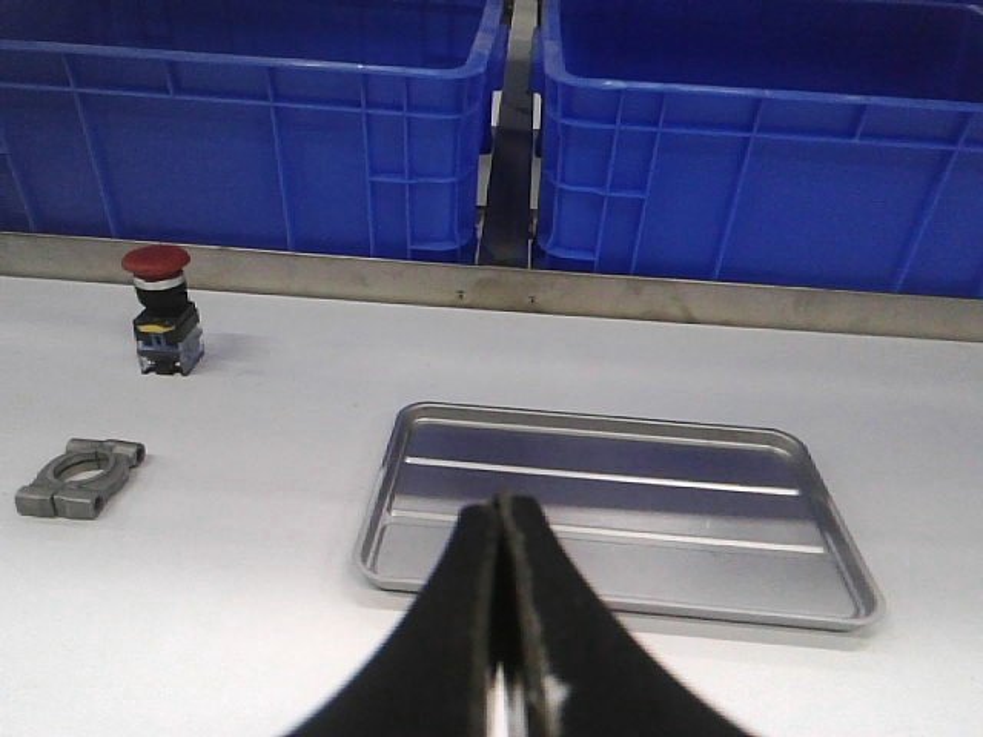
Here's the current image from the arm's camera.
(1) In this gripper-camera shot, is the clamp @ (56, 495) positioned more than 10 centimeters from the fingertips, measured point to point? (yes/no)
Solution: Yes
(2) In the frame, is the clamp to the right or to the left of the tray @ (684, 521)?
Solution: Left
